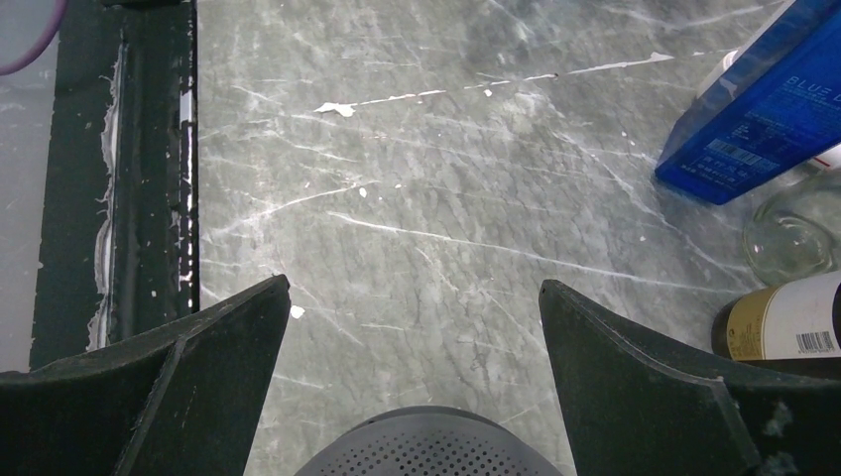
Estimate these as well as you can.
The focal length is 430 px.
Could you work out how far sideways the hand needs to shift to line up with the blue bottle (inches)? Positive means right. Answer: +8.2
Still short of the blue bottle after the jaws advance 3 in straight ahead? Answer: yes
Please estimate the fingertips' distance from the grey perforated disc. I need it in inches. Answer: 4.9
